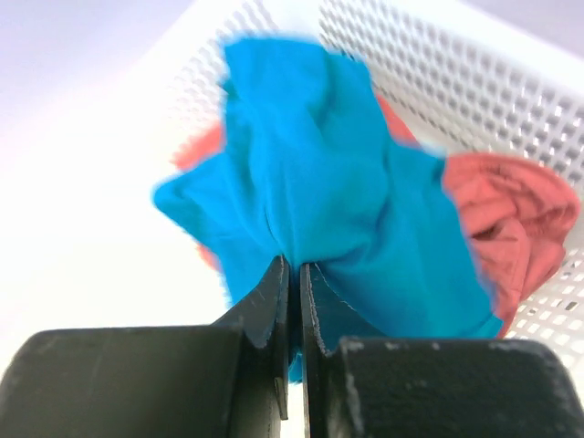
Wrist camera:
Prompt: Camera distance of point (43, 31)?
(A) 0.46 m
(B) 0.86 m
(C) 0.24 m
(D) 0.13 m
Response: (C)

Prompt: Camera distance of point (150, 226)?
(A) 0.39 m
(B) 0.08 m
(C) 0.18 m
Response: (A)

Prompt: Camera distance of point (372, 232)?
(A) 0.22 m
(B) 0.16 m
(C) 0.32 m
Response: (B)

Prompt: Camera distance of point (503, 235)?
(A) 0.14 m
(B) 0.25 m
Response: (B)

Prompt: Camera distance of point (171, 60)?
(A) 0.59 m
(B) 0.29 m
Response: (B)

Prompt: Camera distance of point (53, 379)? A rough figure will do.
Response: 0.03 m

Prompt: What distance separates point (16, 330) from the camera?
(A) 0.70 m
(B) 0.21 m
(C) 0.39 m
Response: (C)

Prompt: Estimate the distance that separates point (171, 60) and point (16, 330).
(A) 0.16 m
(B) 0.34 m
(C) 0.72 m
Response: (B)

